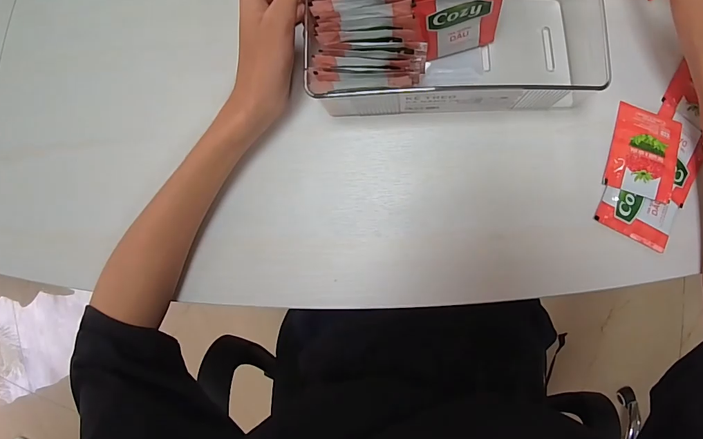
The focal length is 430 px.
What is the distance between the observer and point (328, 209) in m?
0.330

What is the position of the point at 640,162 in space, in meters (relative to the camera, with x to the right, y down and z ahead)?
(0.236, -0.043, 0.289)

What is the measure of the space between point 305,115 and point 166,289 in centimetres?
18.4

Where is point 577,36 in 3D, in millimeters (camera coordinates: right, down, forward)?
(187, -155, 299)

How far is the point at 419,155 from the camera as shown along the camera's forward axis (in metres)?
0.325

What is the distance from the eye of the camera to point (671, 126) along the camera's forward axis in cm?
28.2

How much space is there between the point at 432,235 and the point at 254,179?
147 mm

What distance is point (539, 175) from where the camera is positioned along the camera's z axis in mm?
311

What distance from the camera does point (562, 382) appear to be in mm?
1007

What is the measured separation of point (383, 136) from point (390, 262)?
9.7 cm

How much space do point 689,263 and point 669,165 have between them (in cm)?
9.5

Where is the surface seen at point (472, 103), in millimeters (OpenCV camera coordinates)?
(84, -82, 285)

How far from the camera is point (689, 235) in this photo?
0.946 ft

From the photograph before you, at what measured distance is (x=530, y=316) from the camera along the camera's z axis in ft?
1.890

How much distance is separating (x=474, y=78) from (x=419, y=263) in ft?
0.502

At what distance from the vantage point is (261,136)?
0.326 m

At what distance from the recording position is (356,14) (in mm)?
254

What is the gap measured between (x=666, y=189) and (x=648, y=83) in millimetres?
99
